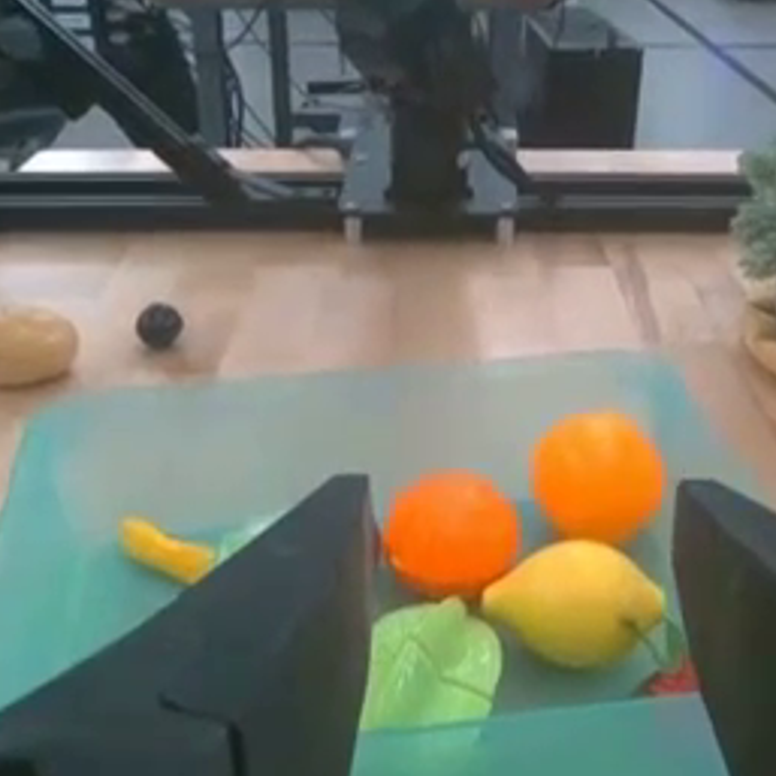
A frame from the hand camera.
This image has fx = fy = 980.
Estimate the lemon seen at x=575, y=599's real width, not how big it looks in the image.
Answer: 46 mm
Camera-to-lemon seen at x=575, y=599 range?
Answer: 331 mm
